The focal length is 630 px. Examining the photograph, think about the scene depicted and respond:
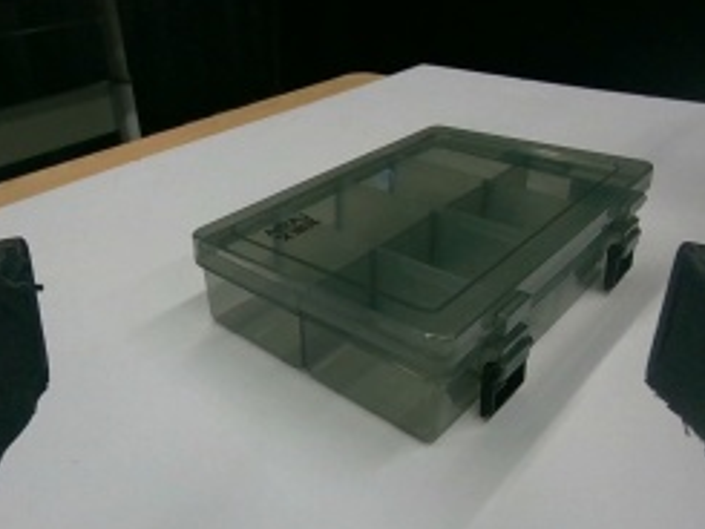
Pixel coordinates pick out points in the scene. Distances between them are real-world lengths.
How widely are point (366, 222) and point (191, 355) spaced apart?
0.388 feet

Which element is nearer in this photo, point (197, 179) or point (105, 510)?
point (105, 510)

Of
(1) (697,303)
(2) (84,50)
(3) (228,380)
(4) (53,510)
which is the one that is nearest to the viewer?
(1) (697,303)

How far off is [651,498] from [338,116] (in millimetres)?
452

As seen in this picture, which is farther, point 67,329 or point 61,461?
point 67,329

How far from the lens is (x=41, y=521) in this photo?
19.4 centimetres

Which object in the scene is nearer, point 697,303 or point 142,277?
point 697,303

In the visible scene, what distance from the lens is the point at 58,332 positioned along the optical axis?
0.939 feet

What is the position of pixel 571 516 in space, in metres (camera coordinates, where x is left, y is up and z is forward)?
(-0.069, -0.080, 0.202)

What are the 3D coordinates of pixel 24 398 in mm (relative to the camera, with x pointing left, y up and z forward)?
(43, -17, 77)

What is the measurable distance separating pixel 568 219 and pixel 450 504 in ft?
0.455

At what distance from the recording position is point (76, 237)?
37.1cm

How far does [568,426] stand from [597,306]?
8.9 centimetres

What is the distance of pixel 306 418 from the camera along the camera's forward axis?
9.37 inches

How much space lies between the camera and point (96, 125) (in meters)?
1.760

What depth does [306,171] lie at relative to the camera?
464 mm

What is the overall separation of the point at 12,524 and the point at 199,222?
22.4cm

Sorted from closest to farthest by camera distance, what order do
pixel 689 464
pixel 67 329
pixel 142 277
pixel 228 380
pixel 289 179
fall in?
pixel 689 464 < pixel 228 380 < pixel 67 329 < pixel 142 277 < pixel 289 179

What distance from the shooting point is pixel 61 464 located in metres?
0.215

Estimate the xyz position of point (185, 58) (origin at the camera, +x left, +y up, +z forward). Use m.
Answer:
(0.530, 0.650, 1.952)

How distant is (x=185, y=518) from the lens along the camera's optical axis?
197 mm

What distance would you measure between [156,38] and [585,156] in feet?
5.894

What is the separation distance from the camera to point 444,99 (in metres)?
0.643
